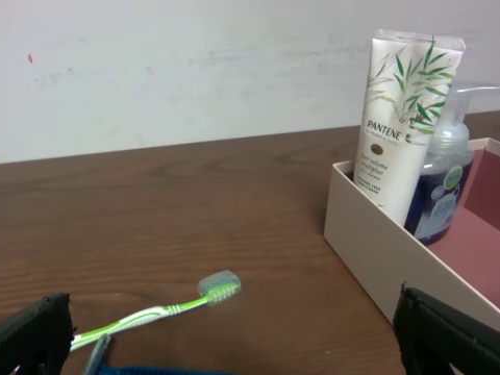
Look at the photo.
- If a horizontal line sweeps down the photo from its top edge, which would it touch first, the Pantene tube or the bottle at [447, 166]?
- The Pantene tube.
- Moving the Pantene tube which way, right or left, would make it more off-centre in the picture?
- Right.
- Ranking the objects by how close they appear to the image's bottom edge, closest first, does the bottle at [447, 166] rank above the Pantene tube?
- Yes.
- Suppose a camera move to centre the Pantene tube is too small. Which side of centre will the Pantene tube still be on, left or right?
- Right.
